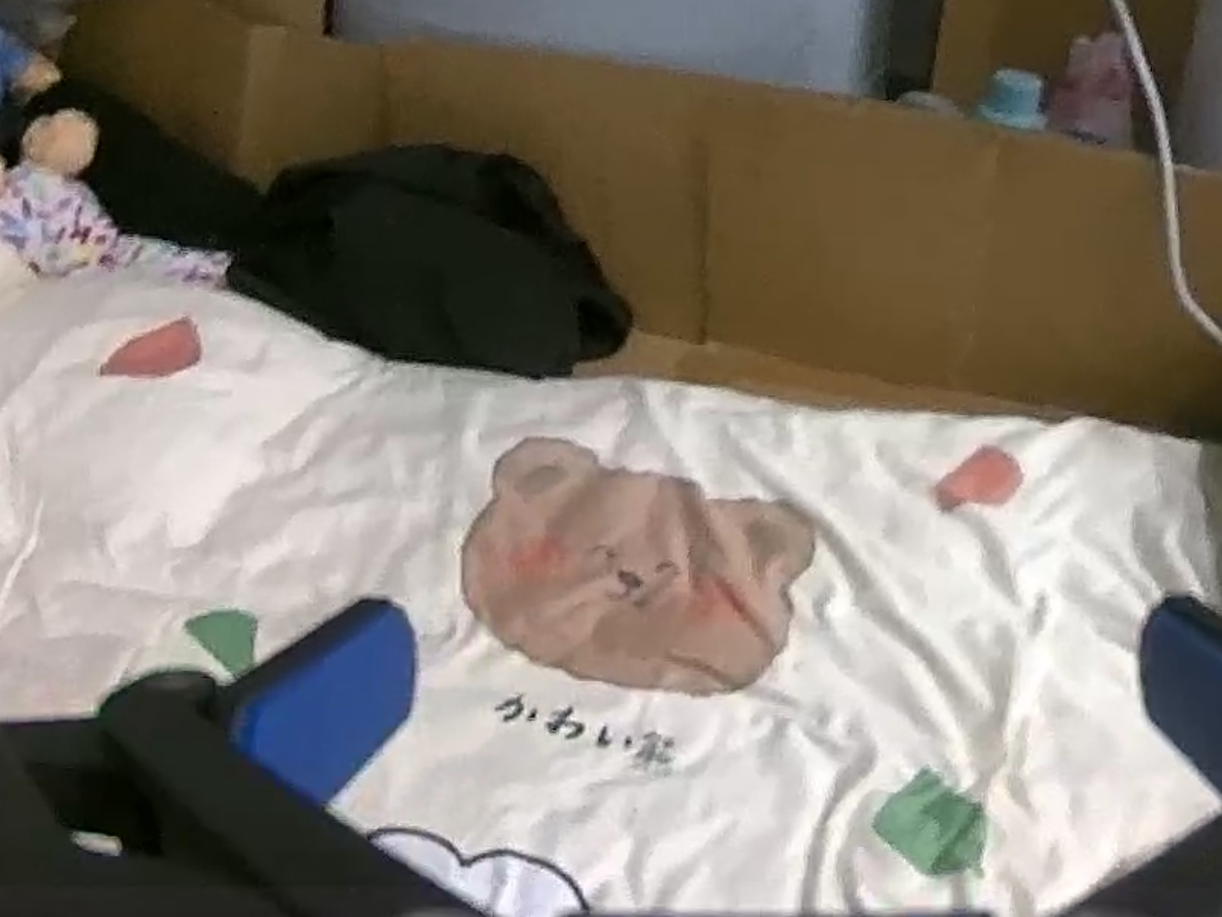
(1) Grasp planning: width of the crumpled black garment at (435, 274)?
Solution: 169 millimetres
